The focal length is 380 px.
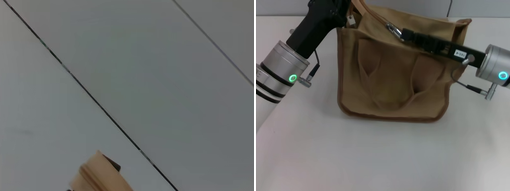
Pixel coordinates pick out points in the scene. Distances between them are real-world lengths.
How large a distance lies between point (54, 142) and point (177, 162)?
8.56 inches

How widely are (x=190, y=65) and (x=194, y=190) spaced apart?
0.210 meters

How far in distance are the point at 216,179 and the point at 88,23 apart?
331mm

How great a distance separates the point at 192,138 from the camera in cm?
62.8

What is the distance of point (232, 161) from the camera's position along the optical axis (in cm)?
62.6

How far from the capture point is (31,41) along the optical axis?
2.123 ft

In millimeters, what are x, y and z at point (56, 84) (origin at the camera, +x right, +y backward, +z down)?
(-121, -654, -19)

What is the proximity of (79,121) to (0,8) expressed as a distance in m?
0.232

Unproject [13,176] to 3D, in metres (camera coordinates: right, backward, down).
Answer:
(-0.206, -0.691, 0.148)

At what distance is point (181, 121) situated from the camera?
0.625 m

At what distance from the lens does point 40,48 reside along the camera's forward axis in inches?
25.45

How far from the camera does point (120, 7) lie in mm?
619

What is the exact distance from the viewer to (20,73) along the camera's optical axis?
0.660 meters

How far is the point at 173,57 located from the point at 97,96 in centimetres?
14.1

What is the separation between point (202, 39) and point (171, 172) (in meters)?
0.227

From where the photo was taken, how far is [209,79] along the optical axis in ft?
2.011

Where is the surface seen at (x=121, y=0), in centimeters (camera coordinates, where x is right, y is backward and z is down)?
(-0.8, -61.7, -15.2)

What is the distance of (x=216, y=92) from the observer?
0.614 m
